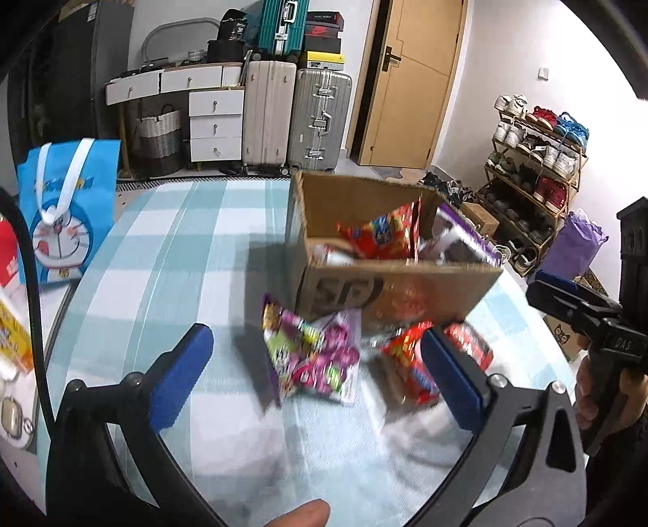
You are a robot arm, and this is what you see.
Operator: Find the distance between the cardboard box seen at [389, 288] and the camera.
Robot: 9.5 inches
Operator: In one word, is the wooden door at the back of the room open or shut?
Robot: Shut
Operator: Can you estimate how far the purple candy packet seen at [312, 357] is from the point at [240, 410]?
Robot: 3.8 inches
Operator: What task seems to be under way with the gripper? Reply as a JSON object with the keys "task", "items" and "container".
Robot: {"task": "moving snack packets into or out of a box", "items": "snack packets", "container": "cardboard box"}
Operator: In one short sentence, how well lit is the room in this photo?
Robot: The room is brightly and fairly evenly lit.
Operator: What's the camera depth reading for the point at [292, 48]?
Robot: 52.2 inches
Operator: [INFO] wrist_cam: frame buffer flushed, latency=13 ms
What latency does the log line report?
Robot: 13 ms
